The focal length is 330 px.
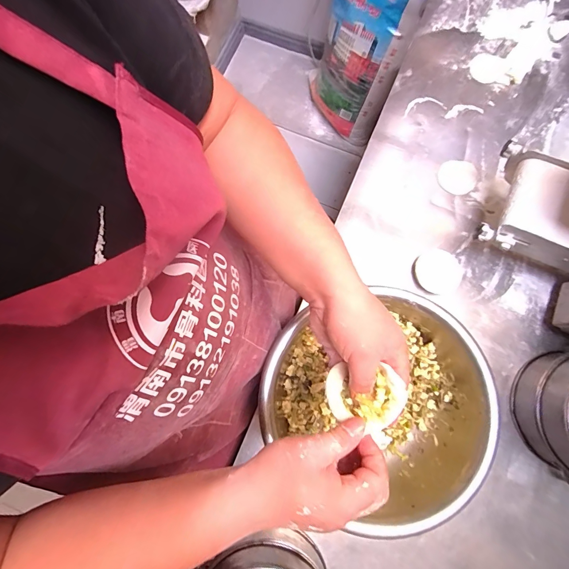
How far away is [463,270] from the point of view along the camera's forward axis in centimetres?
60.3

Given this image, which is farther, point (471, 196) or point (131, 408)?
point (471, 196)

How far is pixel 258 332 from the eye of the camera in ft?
1.48

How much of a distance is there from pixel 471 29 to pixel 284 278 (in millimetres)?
763

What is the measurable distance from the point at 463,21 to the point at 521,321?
63.9 cm

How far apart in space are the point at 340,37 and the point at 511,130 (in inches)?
32.50

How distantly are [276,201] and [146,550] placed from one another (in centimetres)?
29.7

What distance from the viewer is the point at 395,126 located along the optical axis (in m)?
0.67

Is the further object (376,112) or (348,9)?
(376,112)

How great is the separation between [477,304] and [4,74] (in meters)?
0.66

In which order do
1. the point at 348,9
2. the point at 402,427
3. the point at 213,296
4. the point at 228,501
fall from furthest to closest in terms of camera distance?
the point at 348,9
the point at 402,427
the point at 213,296
the point at 228,501

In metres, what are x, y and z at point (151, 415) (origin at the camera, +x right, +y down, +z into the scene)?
(-0.122, 0.120, 0.305)

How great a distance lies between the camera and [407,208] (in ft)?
2.08

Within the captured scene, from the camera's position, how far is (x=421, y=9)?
1.00m

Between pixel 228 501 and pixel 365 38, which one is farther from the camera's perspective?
pixel 365 38

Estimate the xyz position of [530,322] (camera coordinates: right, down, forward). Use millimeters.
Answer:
(435, 68, 585)

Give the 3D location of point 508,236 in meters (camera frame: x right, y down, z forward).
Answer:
(0.347, -0.074, 0.514)

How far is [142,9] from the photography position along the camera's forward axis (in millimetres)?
205

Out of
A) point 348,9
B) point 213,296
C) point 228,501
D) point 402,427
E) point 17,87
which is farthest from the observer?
point 348,9

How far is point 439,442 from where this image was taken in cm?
51.2

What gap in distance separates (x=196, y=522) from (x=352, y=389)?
162 millimetres

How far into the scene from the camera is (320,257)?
30.0 centimetres

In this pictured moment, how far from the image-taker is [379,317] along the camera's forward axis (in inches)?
11.57
